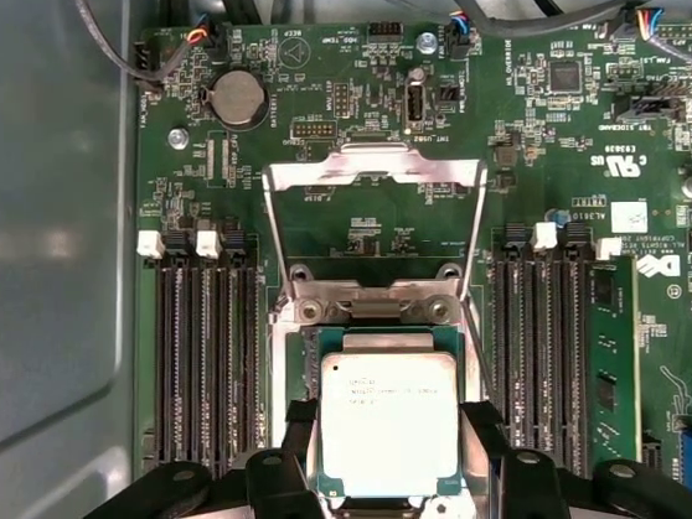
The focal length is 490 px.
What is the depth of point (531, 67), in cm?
18.4
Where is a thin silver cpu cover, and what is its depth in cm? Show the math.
Position in the image: (387, 404)
Edge pixels: (388, 353), (388, 496)
Size in pixels = 496 - 353 = 143 px
Physical size ~ 4.3 cm
Distance from the camera = focal length * physical size / size in pixels = 490 * 4.3 / 143 = 14.7 cm
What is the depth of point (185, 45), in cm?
16.8
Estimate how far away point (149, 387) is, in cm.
18.1
